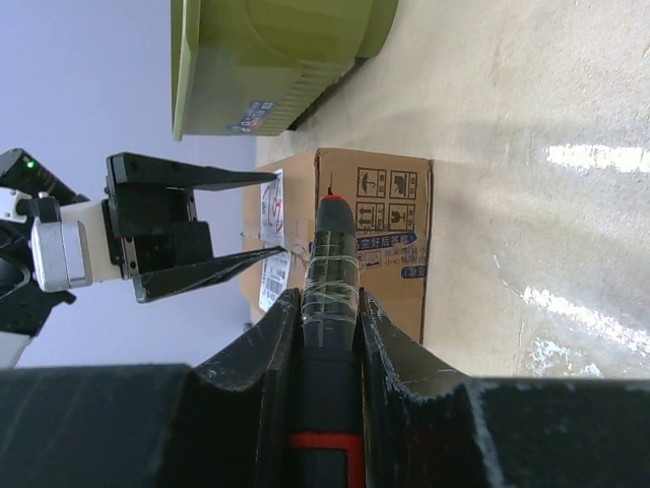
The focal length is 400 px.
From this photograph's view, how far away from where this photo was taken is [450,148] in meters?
0.28

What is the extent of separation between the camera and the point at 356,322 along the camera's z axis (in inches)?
4.72

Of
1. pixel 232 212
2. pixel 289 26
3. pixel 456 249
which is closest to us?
pixel 456 249

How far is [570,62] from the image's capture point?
0.636 ft

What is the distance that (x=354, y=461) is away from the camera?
8.9 cm

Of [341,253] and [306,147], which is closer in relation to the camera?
[341,253]

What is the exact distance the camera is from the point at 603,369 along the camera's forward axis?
7.14 inches

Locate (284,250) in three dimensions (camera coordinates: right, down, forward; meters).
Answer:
(-0.040, 0.000, 0.337)

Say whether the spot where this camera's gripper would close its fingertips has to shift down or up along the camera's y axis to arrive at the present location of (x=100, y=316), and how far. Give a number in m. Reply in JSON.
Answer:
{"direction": "down", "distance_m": 0.121}

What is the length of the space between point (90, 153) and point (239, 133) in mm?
385

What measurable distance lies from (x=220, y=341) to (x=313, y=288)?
0.88 m

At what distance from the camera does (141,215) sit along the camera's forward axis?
0.30 metres

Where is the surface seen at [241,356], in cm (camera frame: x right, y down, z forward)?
(-2.0, 2.3, 8.6)

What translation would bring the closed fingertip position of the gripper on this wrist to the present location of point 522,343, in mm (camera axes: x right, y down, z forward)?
(108, 34, 74)

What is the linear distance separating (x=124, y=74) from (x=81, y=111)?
0.337ft

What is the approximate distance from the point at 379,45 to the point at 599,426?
0.38m

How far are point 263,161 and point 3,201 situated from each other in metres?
0.56

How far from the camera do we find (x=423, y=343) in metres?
0.31

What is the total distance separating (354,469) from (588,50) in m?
0.21

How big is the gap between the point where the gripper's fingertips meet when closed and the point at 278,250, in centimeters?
20.0

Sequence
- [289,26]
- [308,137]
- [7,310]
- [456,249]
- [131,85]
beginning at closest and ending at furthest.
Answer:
[456,249], [289,26], [7,310], [308,137], [131,85]

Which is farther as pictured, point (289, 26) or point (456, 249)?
point (289, 26)

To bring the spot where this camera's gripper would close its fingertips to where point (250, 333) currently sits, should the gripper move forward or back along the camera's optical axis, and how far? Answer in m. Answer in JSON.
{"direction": "back", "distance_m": 0.049}

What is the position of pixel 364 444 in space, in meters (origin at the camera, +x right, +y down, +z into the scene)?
(0.007, 0.046, 0.095)

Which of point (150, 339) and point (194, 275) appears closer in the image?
point (194, 275)

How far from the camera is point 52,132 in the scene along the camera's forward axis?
0.72 metres

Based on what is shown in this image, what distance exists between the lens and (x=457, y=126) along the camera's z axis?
0.885ft
